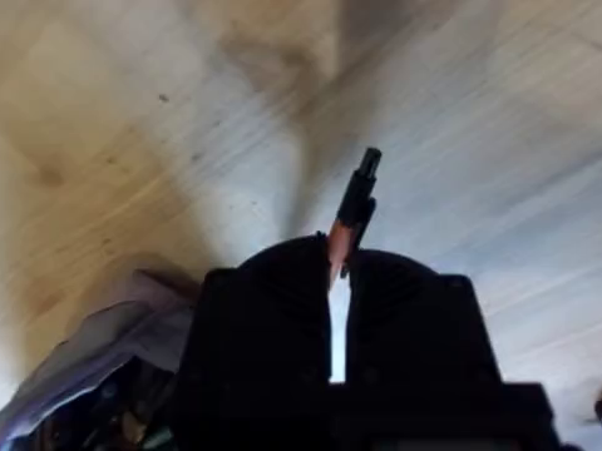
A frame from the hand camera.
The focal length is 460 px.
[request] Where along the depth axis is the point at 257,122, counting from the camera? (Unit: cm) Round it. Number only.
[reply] 20
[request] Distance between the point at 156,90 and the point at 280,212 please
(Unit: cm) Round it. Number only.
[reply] 8
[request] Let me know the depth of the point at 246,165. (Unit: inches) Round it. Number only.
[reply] 8
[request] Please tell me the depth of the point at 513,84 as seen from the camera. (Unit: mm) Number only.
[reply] 179
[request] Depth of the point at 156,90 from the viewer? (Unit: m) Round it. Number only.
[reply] 0.20
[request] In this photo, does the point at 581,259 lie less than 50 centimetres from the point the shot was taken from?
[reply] yes
